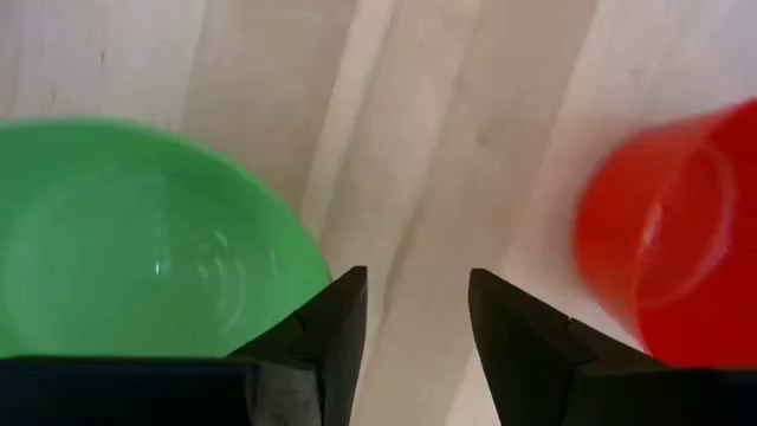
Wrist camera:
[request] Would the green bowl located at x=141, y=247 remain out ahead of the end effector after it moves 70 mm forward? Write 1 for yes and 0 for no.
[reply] 0
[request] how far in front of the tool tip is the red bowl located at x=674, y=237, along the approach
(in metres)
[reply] approx. 0.088 m
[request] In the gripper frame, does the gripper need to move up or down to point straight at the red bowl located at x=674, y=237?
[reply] down
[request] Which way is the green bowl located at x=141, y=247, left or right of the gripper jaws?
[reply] left
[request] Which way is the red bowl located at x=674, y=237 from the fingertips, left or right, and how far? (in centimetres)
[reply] 14.4 cm right
